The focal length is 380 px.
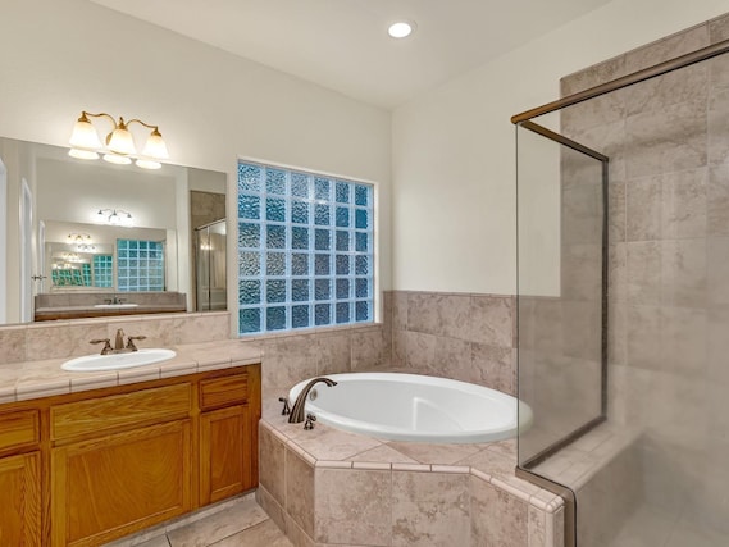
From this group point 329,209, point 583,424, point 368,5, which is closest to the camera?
point 583,424

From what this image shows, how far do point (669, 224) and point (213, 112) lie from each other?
2.54 m

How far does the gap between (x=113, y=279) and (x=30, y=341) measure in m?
0.46

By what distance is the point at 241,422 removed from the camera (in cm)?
209

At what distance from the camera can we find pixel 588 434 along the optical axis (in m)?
1.68

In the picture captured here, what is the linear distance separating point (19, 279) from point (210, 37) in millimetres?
1730

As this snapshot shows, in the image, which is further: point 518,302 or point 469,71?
point 469,71

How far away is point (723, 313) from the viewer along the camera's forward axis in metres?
1.29

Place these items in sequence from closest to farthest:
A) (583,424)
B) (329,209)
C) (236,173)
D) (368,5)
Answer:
(583,424) → (368,5) → (236,173) → (329,209)

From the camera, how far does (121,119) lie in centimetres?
209

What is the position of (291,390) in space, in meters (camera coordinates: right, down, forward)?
(-0.48, 0.76, 2.50)

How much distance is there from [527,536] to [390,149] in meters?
2.92

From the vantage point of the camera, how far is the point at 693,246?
1425mm

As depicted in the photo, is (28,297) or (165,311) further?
(165,311)

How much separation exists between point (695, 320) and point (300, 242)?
2.38 metres

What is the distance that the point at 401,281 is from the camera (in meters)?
3.31

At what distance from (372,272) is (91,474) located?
2317 mm

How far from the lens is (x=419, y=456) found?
65.7 inches

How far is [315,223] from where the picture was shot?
10.1 ft

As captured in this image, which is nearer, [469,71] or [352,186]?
[469,71]

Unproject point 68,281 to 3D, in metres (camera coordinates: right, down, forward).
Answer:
(-1.57, 0.04, 2.03)

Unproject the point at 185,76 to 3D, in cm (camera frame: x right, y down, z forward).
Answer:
(-110, -122, 236)

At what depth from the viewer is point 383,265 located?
3366mm
